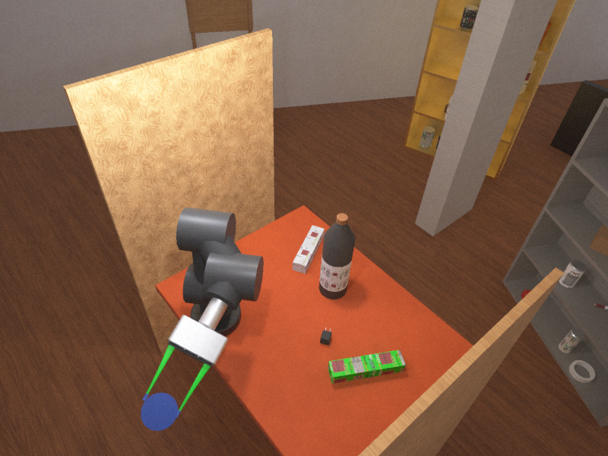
Q1. i need the depth for the spot at (x=331, y=239)
A1. 1.23 m

Q2. i need the depth for the spot at (x=123, y=411)
A2. 1.83 m

Q3. i need the depth for the box at (x=365, y=366)
A3. 1.20 m

Q4. i need the depth for the bottle at (x=337, y=258)
A4. 1.26 m

Q5. i need the depth for the spot at (x=207, y=345)
A5. 0.99 m

